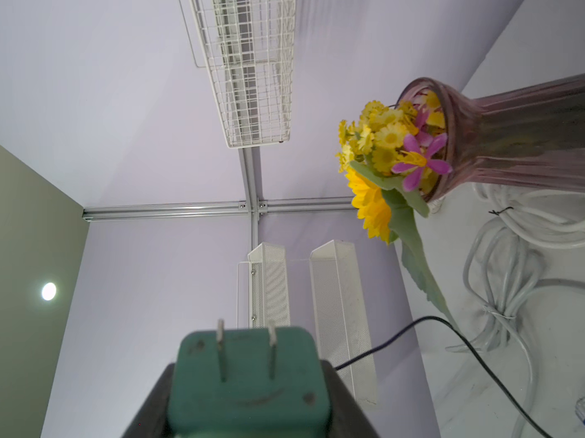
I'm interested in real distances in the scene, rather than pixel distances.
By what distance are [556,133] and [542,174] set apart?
3.1 cm

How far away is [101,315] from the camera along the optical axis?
72.9cm

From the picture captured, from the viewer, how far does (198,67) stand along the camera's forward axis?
446 mm

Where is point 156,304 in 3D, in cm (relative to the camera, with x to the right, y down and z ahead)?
(-39.4, 23.0, 75.4)

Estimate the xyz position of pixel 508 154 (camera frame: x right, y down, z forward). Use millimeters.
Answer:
(161, -46, 245)

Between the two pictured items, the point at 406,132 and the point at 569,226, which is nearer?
the point at 406,132

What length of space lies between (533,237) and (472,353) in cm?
27.8

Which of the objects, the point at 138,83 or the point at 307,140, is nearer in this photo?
the point at 138,83

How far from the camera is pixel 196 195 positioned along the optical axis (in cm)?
80.8

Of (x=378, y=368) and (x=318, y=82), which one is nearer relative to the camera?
(x=318, y=82)

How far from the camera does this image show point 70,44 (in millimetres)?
382

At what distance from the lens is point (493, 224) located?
0.485m

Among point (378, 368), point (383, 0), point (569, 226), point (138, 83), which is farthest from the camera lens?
point (378, 368)

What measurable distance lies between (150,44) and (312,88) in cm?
28.6

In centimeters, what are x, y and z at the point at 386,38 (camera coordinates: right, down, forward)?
(14.2, -26.4, 46.7)

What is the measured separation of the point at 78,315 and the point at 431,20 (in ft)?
3.335

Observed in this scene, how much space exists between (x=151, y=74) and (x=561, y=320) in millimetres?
658

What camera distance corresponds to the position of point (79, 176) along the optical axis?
666 mm

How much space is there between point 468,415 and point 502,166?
506 mm

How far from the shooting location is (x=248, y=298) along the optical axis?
0.769m

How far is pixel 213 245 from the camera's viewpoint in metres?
0.833

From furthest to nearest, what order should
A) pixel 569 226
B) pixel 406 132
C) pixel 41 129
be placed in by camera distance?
pixel 41 129
pixel 569 226
pixel 406 132

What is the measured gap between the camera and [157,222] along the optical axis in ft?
2.781
